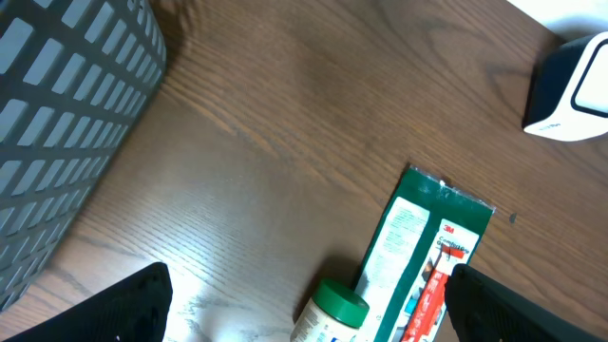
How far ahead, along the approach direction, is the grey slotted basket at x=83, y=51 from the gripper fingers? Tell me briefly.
12.9 cm forward.
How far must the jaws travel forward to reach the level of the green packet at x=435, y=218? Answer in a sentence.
That'd be 27.1 cm.
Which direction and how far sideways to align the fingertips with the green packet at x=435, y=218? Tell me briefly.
17.3 cm right.
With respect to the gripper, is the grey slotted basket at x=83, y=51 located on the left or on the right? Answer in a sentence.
I'm going with left.
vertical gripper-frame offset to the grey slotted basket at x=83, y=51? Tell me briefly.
Estimate: 5.6 cm up.
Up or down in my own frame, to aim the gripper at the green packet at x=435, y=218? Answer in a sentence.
Move down.
